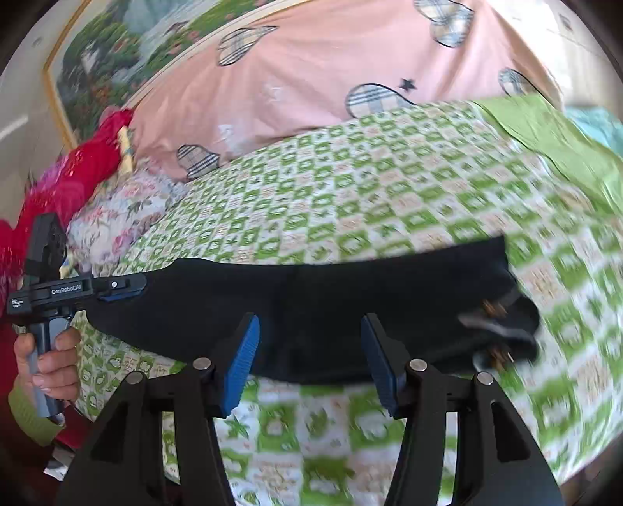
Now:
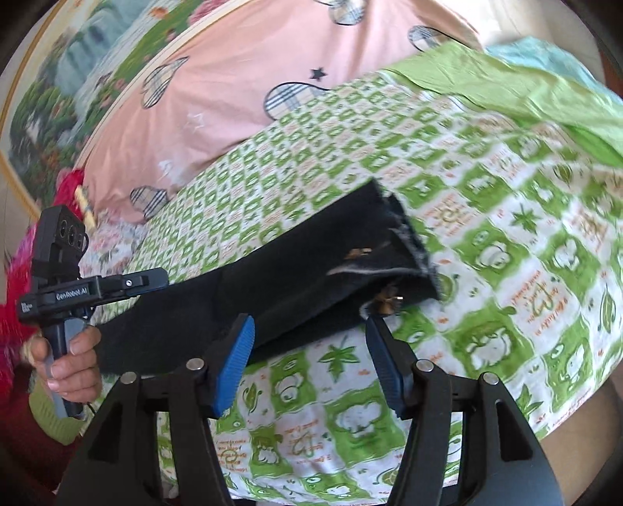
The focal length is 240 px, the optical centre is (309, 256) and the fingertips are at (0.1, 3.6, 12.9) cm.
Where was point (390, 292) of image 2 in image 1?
[505, 350]
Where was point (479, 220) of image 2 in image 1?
[565, 297]
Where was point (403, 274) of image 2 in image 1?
[522, 337]
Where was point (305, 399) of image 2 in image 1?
[392, 439]
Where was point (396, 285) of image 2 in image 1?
[510, 345]
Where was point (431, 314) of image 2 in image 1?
[522, 374]
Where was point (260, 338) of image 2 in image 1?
[339, 362]
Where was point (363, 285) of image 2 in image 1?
[489, 340]
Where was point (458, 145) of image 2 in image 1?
[548, 212]
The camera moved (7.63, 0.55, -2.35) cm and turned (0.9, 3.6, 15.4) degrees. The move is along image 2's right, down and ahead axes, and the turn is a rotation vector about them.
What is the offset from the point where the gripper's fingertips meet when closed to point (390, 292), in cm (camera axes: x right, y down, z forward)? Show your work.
In image 1: (505, 350)
Lens distortion: too large to triangulate
Depth ≈ 12.9 cm
Right of the camera ≈ 4.6 cm
Down from the camera ≈ 2.0 cm
Offset = (right, down, depth) - fingertips = (4.6, 2.0, 12.9) - (0.1, 3.6, 12.9) = (4.5, -1.6, 0.0) cm
Between the fingers? maybe
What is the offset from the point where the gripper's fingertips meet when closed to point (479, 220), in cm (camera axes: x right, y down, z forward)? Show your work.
In image 1: (565, 297)
Lens distortion: too large to triangulate
Depth ≈ 13.9 cm
Right of the camera ≈ 12.2 cm
Down from the camera ≈ -2.6 cm
Offset = (right, down, depth) - fingertips = (12.2, -2.6, 13.9) - (0.1, 3.6, 12.9) = (12.1, -6.2, 1.0) cm
Between the fingers? no
